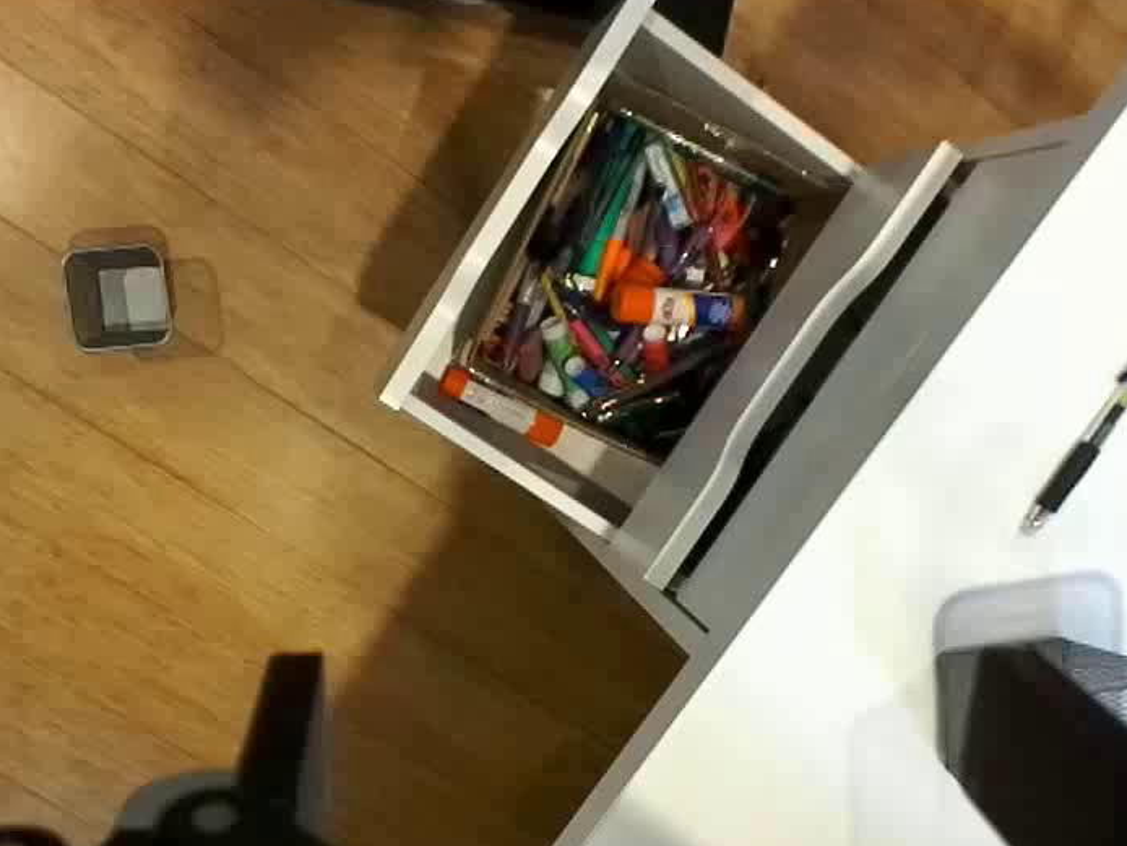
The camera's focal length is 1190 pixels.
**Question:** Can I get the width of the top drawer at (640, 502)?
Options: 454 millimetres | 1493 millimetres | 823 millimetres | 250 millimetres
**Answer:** 250 millimetres

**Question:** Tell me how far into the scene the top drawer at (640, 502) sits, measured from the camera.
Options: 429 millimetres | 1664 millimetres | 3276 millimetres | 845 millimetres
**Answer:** 845 millimetres

